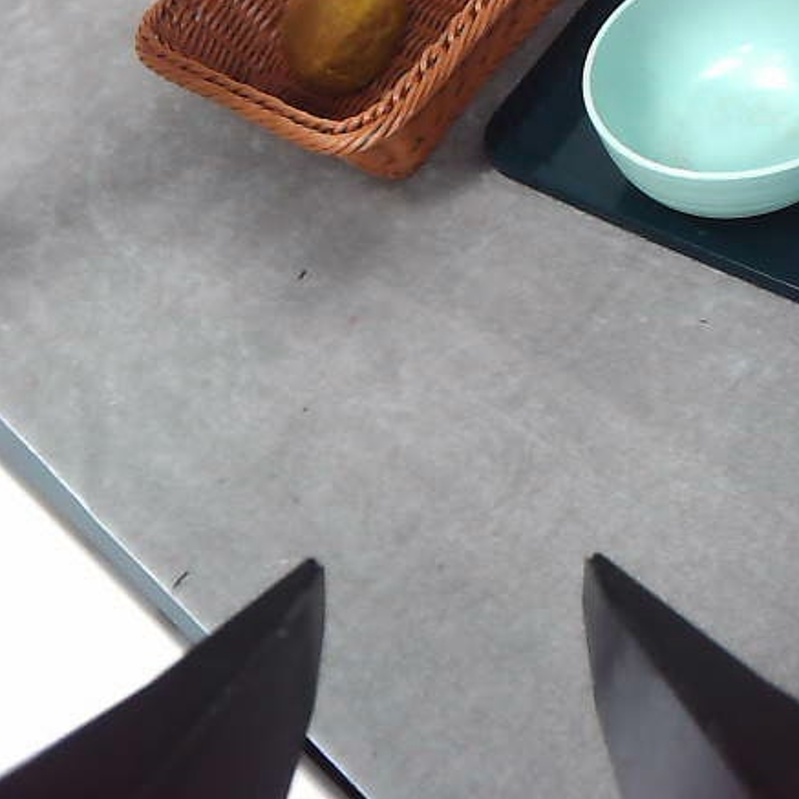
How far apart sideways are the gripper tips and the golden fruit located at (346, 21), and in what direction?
left: 2.1 in
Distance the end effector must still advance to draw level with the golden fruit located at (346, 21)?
13.9 in
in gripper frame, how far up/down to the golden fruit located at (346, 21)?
up: 3.7 in
